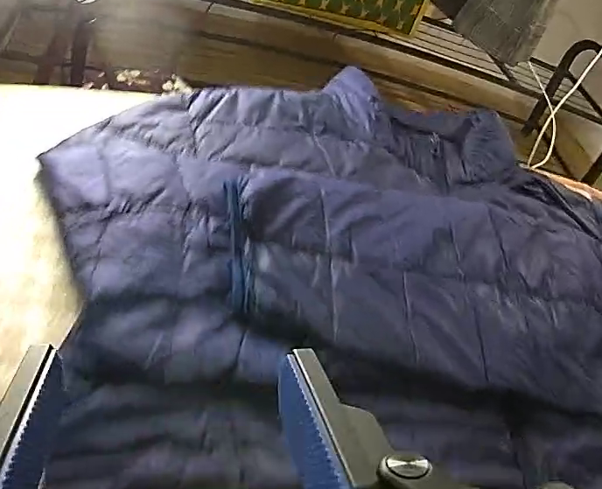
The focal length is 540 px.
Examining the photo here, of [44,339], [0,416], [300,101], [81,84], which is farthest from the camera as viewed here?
[81,84]

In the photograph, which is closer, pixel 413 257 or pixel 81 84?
pixel 413 257

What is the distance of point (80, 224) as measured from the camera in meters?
0.319

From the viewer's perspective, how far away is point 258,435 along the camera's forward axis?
26.8 centimetres

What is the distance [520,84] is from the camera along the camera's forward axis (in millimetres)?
1138

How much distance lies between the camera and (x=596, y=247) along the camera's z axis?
0.501 metres

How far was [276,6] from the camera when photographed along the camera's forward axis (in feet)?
2.980

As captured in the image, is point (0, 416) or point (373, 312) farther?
point (373, 312)

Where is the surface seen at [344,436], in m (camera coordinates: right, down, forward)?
(0.009, 0.034, 0.092)

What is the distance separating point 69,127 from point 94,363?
238mm

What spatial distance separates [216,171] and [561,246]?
32.6 centimetres

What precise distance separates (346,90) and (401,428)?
13.27 inches

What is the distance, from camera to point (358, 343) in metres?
0.314

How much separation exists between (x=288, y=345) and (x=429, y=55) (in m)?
0.881

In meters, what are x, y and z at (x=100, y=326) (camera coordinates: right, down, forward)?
(-0.107, 0.045, 0.275)

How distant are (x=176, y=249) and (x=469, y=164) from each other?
0.338 m

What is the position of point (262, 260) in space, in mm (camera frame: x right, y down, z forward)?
(-24, 10, 334)

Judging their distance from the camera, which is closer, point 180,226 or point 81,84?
point 180,226

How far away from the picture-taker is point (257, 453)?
0.851ft

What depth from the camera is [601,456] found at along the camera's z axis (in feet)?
1.118

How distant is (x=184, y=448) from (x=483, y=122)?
0.472 metres

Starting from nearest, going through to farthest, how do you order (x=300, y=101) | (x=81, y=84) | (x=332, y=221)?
(x=332, y=221)
(x=300, y=101)
(x=81, y=84)

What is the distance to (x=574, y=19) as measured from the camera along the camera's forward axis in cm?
150.6
